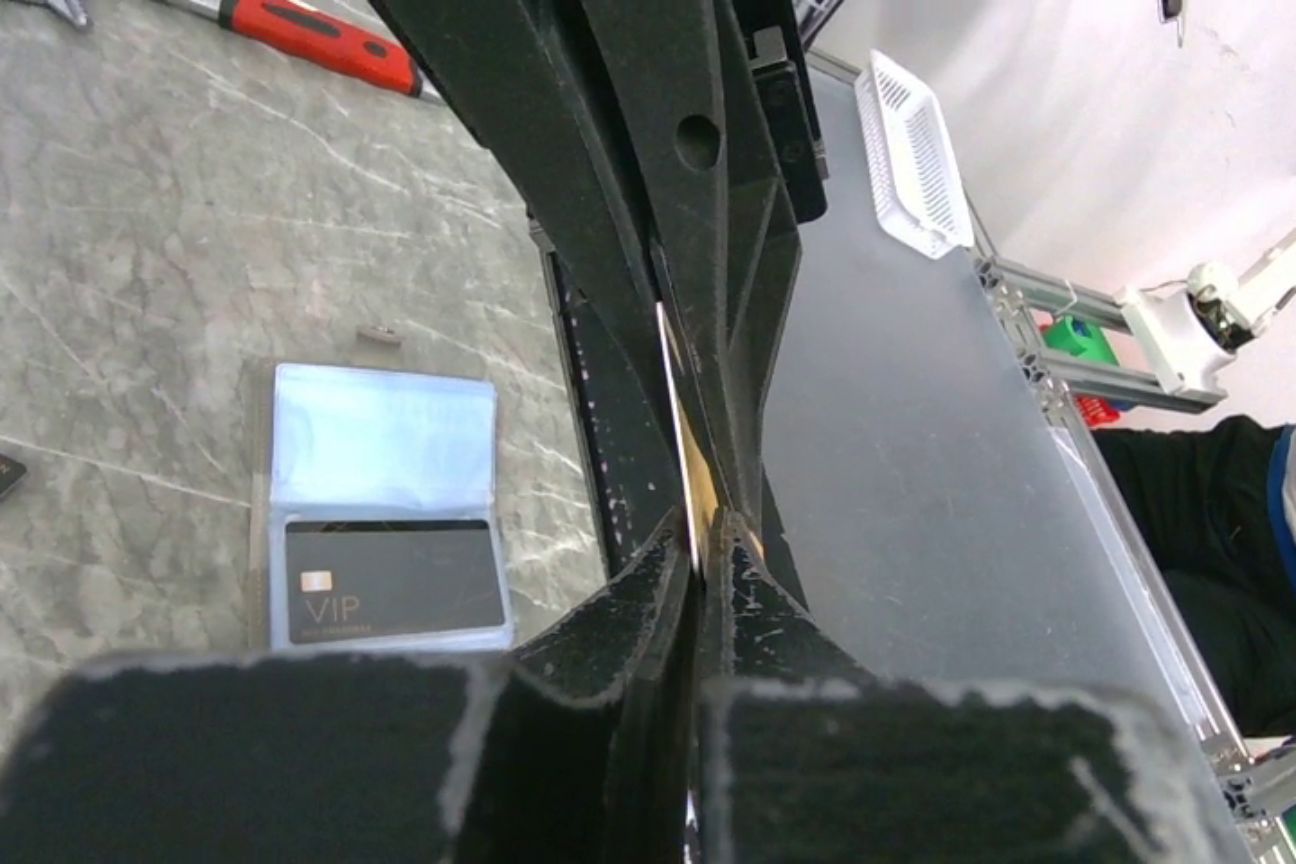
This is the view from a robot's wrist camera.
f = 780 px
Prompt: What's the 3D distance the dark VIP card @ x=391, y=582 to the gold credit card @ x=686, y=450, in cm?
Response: about 23.0 cm

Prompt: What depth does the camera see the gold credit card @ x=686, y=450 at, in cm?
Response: about 15.5 cm

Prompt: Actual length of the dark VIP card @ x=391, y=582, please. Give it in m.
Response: about 0.084 m

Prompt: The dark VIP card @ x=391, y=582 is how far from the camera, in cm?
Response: about 33.0 cm

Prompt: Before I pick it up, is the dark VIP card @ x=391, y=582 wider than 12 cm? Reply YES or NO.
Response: NO

